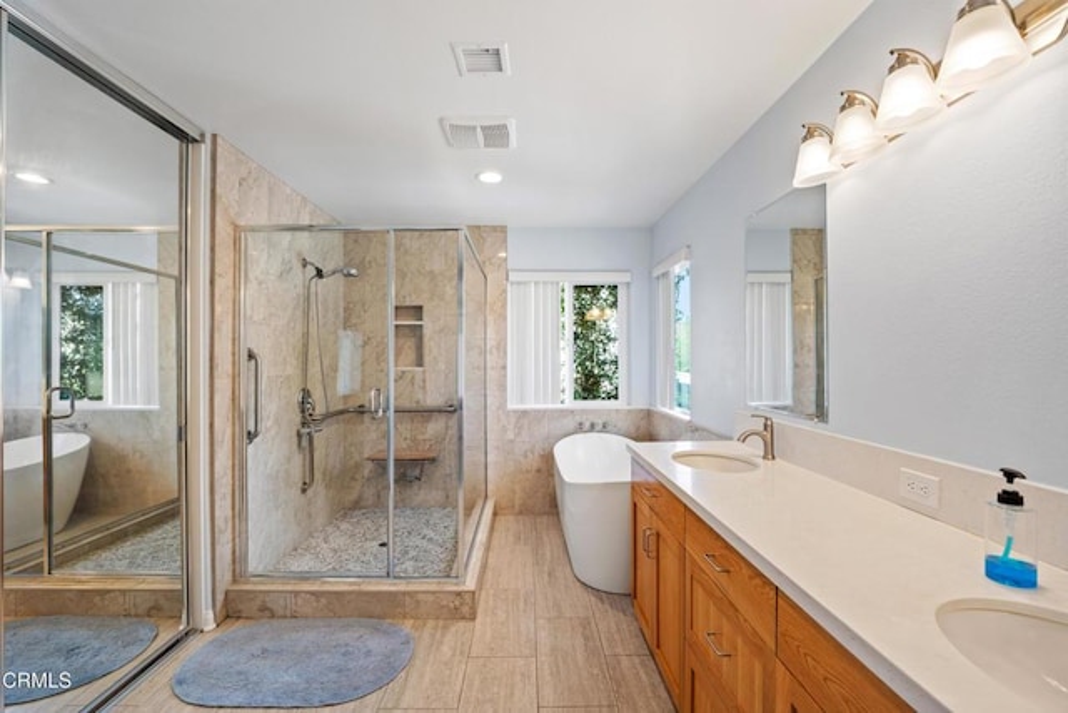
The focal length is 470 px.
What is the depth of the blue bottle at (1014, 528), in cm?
96.8
